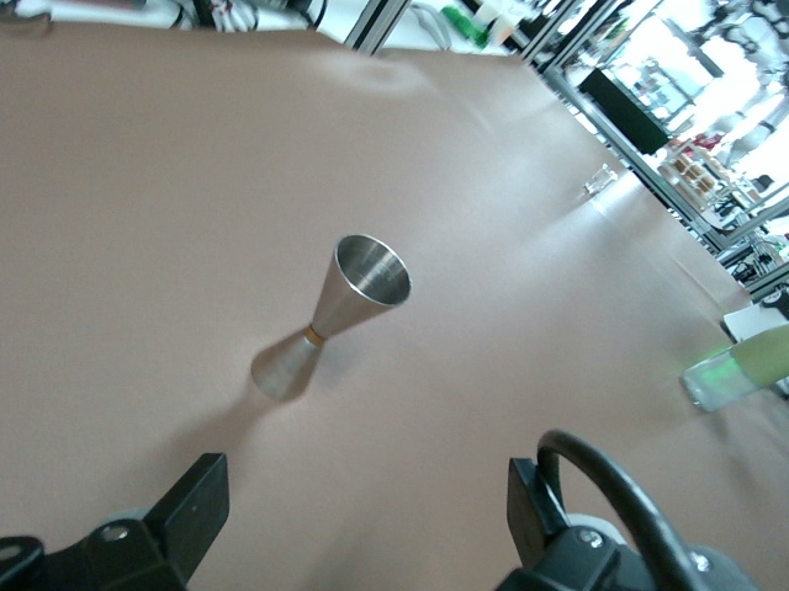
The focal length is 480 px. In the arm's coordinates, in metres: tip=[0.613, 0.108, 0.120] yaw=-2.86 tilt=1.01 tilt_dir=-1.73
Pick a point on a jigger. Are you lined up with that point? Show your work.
Jigger: at (349, 307)
Where the gripper would land if lowered vertically: (239, 572)
Gap right in the picture ≈ -0.002 m
Gap up in the picture ≈ 0.100 m
Picture right, in the arm's axes = (cos(yaw), sin(yaw)) = (cos(-2.86), sin(-2.86)) = (-0.961, -0.278)
Picture up, in the arm's axes = (-sin(yaw), cos(yaw)) = (0.278, -0.961)
Move = gap right × picture right + gap up × picture up = -0.002 × (-0.961, -0.278) + 0.100 × (0.278, -0.961) = (0.030, -0.096) m
Target = tip + move = (0.613, 0.108) + (0.030, -0.096) = (0.643, 0.012) m
Length of the move = √(0.030² + (-0.096)²) = 0.101 m
Lined up (within 0.02 m)? 0.101 ≥ 0.02, so no
